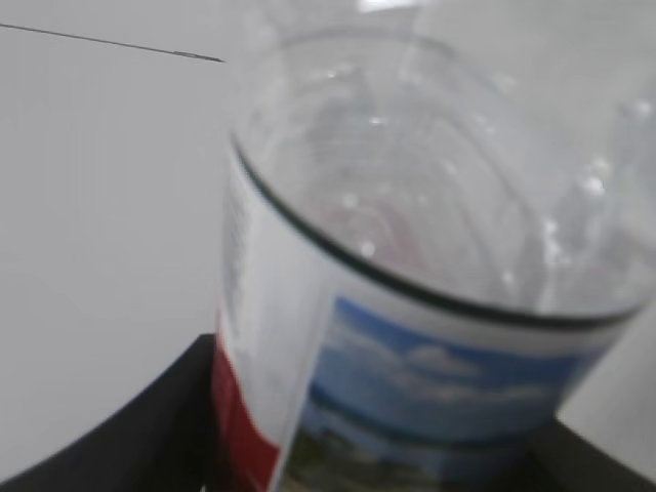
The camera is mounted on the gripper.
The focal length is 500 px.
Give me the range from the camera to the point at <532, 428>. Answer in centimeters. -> 8.2 centimeters
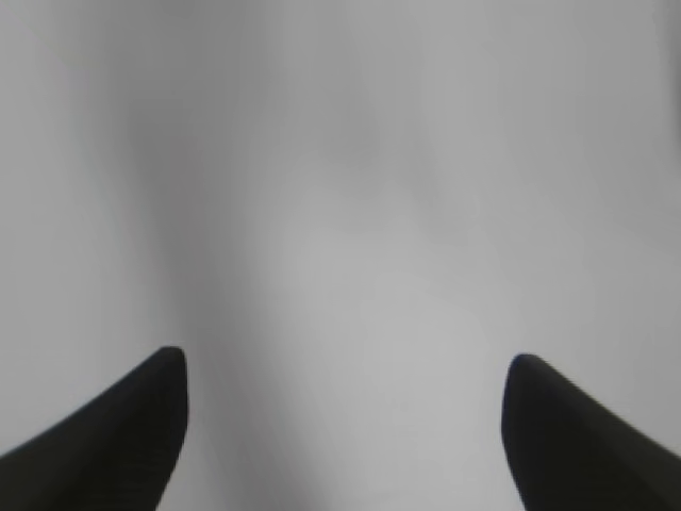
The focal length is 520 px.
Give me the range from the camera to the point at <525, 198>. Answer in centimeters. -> 28.3 centimeters
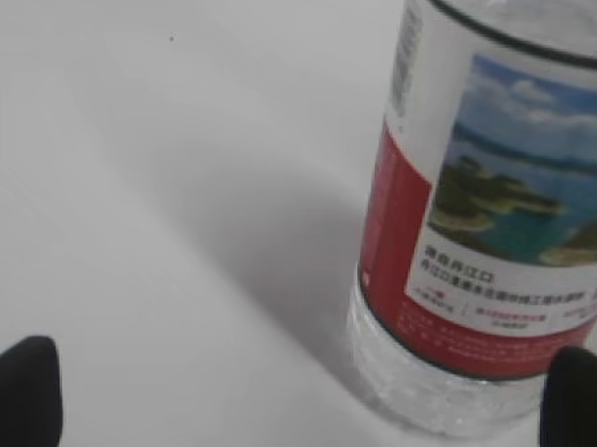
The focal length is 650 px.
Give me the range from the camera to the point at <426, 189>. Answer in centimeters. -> 13.4 centimeters
